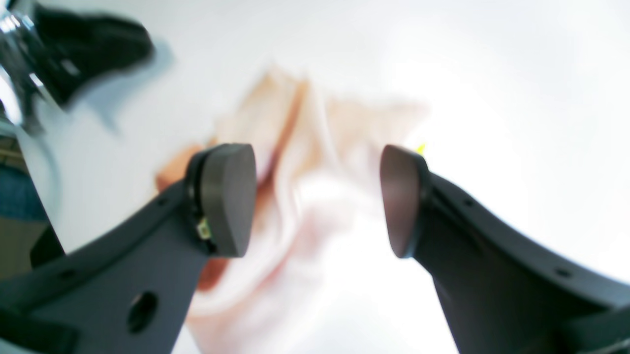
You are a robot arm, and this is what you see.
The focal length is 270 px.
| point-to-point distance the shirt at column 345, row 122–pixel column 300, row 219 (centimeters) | 9.8 |
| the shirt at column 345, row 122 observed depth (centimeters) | 25.0 |
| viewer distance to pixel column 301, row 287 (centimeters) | 23.9 |
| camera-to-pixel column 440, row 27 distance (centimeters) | 23.8 |
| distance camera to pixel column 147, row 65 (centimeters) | 31.9 |
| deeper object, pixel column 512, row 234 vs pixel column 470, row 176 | pixel column 470, row 176 |
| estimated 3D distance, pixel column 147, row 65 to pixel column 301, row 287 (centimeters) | 30.9 |
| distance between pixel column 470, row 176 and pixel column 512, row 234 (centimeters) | 17.3 |
